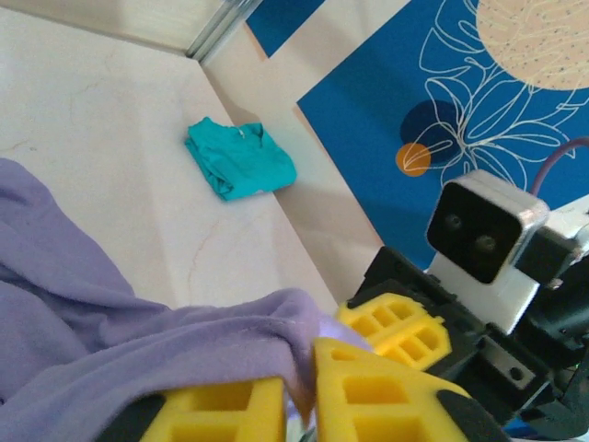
**Question:** Estimate depth: the point at (536,98). Use cm. Answer in JSON.
**Answer:** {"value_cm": 54.9}

**Question:** What depth does the camera see the point at (394,342) at, in cm? Answer in JSON.
**Answer:** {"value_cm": 15.6}

**Question:** Between the point at (436,322) and the point at (549,319), which is at greater depth? Answer in JSON.
**Answer:** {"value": "point at (549,319)"}

**Question:** How much distance separates the camera from the point at (35,98), in cm? Answer in JSON.
**Answer:** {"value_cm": 44.9}

